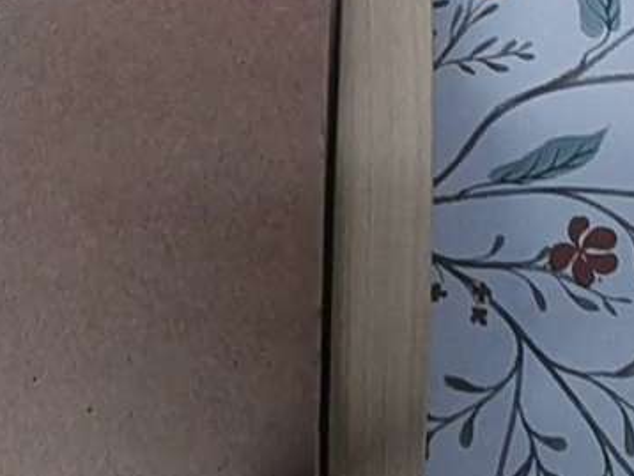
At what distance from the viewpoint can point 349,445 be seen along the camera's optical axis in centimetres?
11.7

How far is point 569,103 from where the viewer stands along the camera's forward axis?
12.8cm

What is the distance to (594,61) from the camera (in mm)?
128

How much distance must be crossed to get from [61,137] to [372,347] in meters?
0.087

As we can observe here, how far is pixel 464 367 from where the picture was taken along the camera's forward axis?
12.8 centimetres

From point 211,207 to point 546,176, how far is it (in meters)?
0.073

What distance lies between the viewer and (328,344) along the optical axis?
0.390 ft

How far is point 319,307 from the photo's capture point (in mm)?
120

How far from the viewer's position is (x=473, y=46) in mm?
134

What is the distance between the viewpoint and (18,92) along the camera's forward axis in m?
0.137

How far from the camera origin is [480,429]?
0.412ft

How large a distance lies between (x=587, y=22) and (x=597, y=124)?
0.026 m

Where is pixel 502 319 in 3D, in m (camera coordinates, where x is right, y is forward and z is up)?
(0.040, 0.127, -0.018)

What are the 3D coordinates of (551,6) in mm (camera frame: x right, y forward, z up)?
(55, 131, 57)

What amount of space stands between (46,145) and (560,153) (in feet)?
0.391

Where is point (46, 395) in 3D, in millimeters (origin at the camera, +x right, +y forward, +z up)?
(-63, 127, -35)

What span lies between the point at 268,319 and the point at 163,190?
3.6 centimetres
